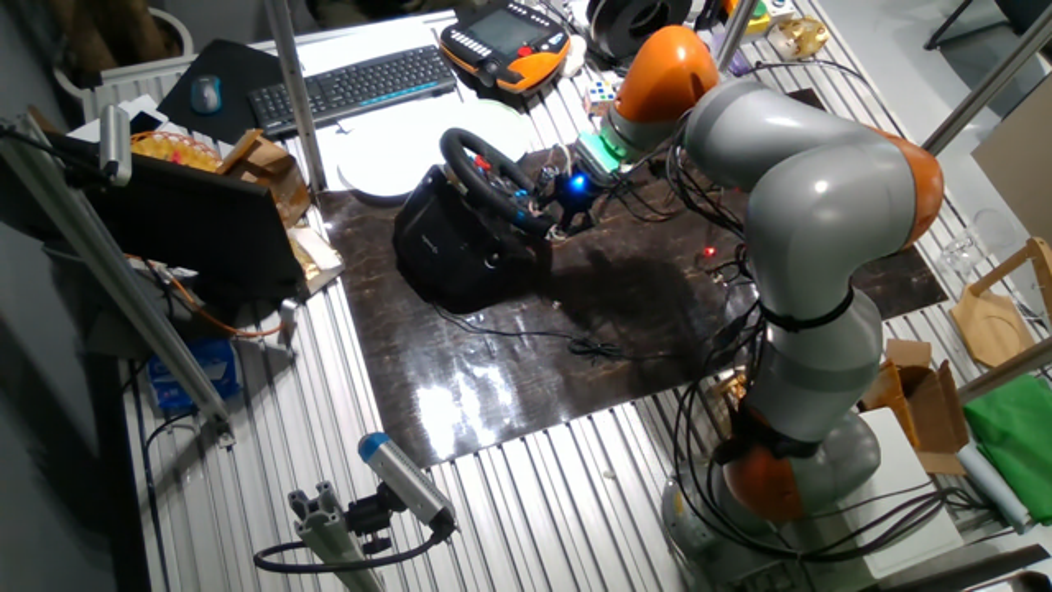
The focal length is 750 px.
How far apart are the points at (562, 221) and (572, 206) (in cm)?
4.0
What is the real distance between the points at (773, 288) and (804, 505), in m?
0.317
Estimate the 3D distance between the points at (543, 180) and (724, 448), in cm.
56.8
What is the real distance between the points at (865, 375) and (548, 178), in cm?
64.0
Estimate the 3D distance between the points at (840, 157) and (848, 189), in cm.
4.9
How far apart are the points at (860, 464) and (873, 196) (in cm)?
39.9
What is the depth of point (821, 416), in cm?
89.8
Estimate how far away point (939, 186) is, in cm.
78.8
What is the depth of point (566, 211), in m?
1.305
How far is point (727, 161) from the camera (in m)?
0.919
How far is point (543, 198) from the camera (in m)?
1.330
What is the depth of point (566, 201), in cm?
130.5
